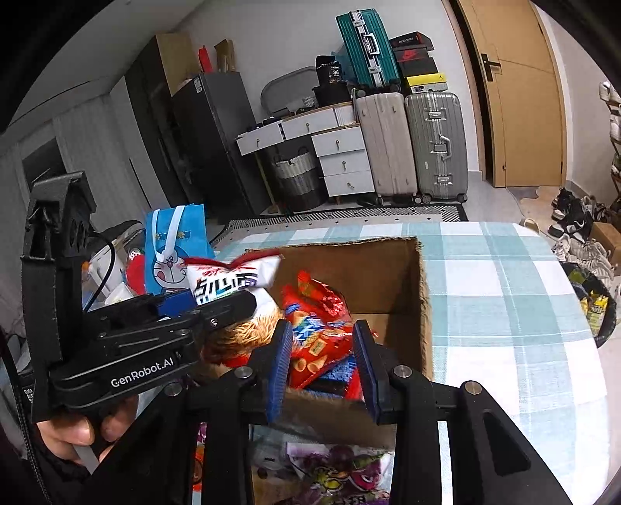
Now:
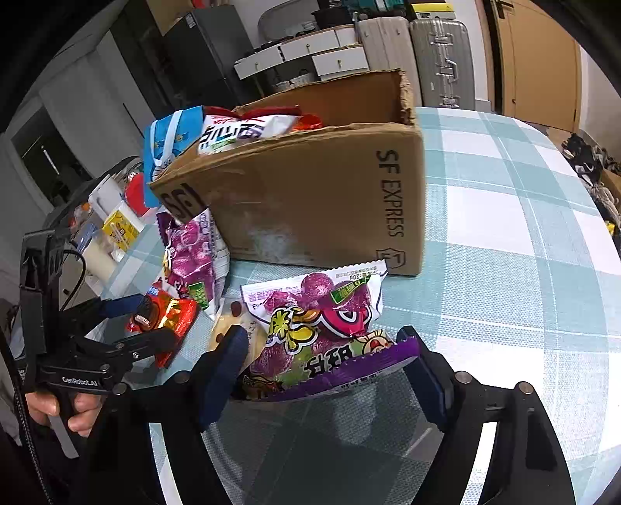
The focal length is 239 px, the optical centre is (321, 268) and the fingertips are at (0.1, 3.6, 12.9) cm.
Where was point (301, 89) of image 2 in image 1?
[313, 246]
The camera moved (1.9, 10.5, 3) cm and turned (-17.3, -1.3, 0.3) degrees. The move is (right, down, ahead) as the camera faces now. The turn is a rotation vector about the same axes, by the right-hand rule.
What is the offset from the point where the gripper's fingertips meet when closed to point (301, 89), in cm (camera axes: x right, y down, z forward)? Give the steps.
In image 1: (313, 246)
Lens distortion: too large to triangulate
Depth by eye ≈ 21.7 cm
Right of the camera ≈ -2.4 cm
Down from the camera ≈ -20.5 cm
Offset = (right, down, depth) - fingertips = (-2.4, -20.5, 21.7) - (0.1, 3.6, 12.9) = (-2.5, -24.1, 8.8) cm
Between the fingers? no
